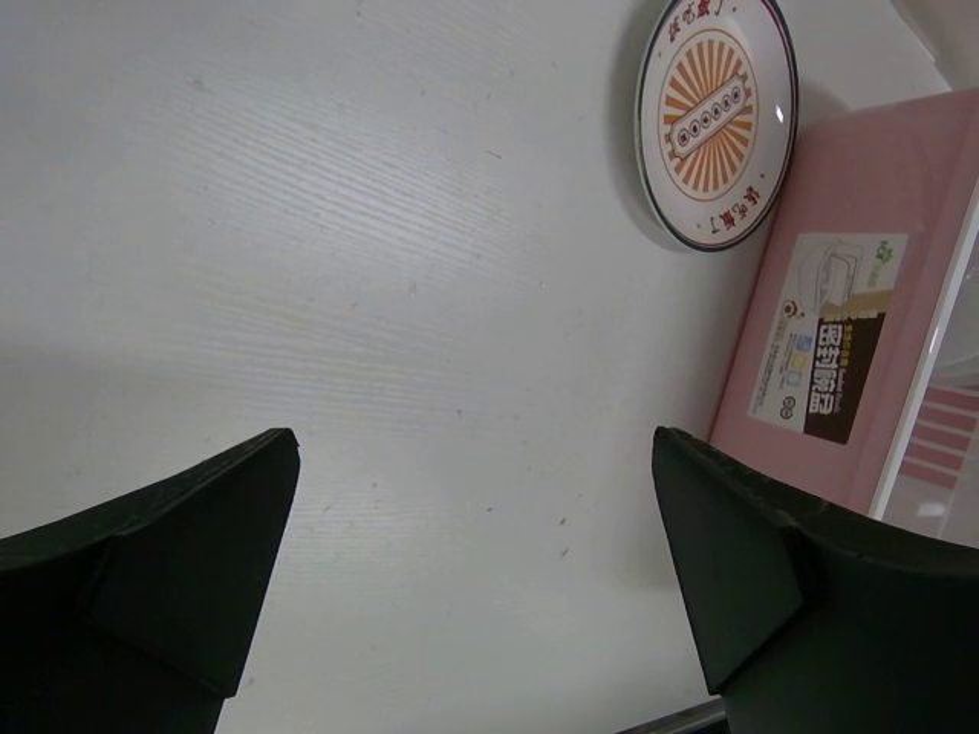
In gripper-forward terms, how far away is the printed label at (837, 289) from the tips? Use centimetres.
23.7 centimetres
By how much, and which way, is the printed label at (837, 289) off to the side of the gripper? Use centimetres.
right 25.6 centimetres
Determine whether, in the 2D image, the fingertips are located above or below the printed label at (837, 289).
below
